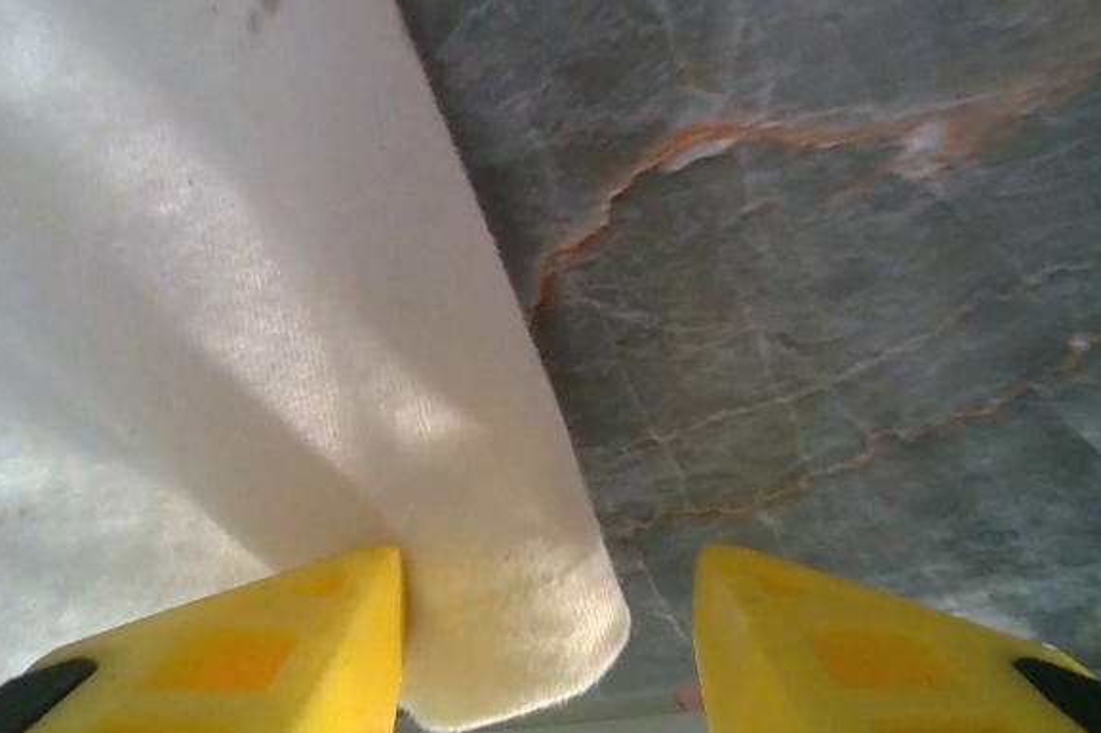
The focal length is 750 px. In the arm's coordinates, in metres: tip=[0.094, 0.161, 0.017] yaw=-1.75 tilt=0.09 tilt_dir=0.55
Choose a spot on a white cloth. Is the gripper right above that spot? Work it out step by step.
White cloth: pixel (220, 284)
Spot straight below the gripper: (551, 559)
Error right in the picture ~ -0.037 m
Error up in the picture ~ 0.037 m
Picture right, in the arm's axes = (cos(yaw), sin(yaw)) = (cos(-1.75), sin(-1.75)) = (-0.178, -0.984)
Picture up, in the arm's axes = (-sin(yaw), cos(yaw)) = (0.984, -0.178)
Move = error right * picture right + error up * picture up = -0.037 * (-0.178, -0.984) + 0.037 * (0.984, -0.178) = (0.043, 0.030) m
Goal = tip + move = (0.094, 0.161) + (0.043, 0.030) = (0.137, 0.191) m
Distance to move = sqrt(0.043**2 + 0.030**2) = 0.052 m
Lined up (within 0.02 m)? 0.052 >= 0.02, so no
